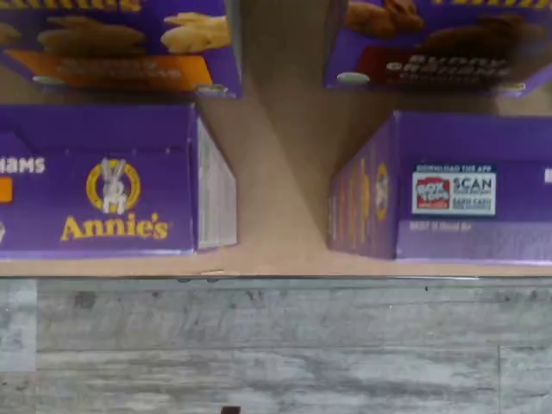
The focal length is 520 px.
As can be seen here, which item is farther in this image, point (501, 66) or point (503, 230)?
point (501, 66)

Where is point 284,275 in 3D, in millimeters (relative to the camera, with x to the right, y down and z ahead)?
(1, 41, 359)

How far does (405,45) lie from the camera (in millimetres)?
274

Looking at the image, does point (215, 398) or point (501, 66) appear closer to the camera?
point (501, 66)

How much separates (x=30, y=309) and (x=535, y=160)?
0.391 meters

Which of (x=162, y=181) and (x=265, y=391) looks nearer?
(x=162, y=181)

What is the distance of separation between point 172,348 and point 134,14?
0.896ft

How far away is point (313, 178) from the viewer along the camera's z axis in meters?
0.357

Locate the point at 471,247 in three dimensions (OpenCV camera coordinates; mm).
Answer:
(56, 9, 156)

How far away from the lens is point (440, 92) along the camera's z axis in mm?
355

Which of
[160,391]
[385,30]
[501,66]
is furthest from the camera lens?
[160,391]

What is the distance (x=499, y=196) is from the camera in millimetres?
156

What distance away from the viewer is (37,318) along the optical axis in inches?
16.43

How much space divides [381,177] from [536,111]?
25.2 centimetres

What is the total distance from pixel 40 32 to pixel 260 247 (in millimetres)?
182

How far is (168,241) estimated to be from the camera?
0.155 metres

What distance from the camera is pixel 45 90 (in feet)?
1.124

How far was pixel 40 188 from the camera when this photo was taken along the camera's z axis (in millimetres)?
154

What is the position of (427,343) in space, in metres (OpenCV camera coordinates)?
(0.117, 0.103, 0.423)

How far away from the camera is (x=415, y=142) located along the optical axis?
15.7cm

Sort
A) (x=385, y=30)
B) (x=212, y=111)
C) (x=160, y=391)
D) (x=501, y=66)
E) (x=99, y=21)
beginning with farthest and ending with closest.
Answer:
(x=160, y=391)
(x=212, y=111)
(x=501, y=66)
(x=385, y=30)
(x=99, y=21)

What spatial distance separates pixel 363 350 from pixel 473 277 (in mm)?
111

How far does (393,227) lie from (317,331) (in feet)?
0.915
